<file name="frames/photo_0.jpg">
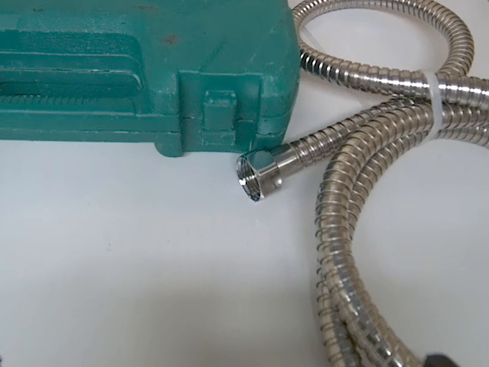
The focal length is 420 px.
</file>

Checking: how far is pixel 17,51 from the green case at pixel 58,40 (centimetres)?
Around 2.5 centimetres

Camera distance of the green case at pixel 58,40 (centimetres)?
Around 20.4 centimetres

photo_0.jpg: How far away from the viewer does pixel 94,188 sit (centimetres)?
Around 20.9 centimetres

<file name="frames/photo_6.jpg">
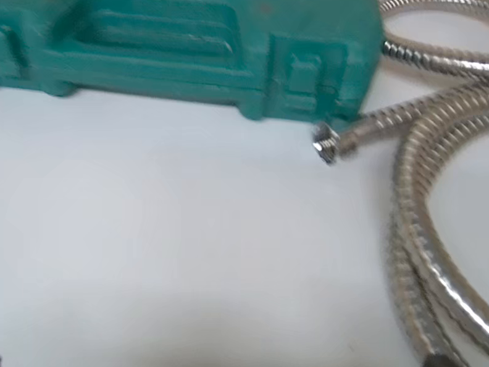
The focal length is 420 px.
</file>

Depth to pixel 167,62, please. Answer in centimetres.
Around 21.8 centimetres

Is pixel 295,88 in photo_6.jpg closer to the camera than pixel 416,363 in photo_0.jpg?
No

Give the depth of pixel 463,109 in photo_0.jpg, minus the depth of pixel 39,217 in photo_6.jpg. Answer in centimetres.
3.6 centimetres

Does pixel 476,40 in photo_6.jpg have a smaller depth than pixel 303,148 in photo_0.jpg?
No

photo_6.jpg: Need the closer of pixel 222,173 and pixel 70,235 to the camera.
Pixel 70,235

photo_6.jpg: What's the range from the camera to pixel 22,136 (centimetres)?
Around 22.8 centimetres

